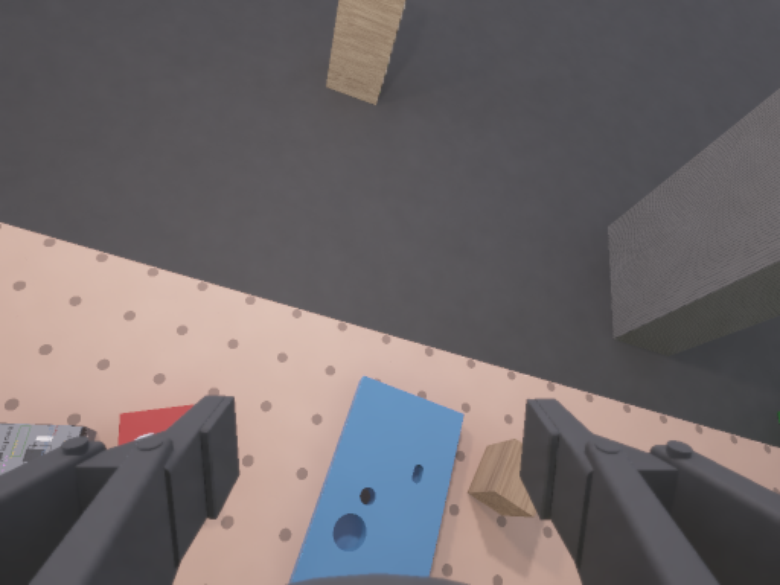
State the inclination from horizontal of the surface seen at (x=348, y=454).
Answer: 0 degrees.
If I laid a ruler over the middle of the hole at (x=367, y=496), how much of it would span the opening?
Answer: 1.4 centimetres.
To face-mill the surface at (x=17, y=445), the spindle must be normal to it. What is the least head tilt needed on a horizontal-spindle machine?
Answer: 90 degrees.
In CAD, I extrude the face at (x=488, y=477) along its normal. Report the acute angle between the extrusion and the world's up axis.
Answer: 90 degrees.
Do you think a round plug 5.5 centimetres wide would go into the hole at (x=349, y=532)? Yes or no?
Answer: No.
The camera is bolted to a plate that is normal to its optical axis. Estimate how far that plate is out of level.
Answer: 29 degrees.
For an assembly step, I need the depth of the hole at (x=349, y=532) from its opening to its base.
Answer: 2.0 centimetres.
